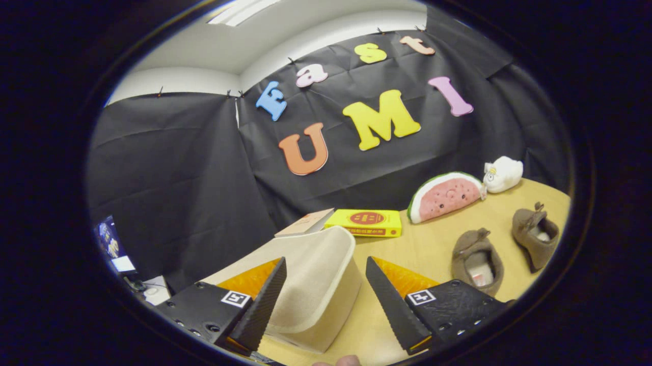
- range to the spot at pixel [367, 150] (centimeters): 85.8
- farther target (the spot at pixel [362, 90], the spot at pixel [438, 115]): spot at pixel [362, 90]
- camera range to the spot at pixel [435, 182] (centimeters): 49.7
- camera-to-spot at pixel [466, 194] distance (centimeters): 42.8
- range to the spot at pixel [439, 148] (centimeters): 70.7
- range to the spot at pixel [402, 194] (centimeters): 81.3
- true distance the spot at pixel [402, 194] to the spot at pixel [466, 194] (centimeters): 39.8
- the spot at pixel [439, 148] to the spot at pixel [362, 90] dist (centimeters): 58.1
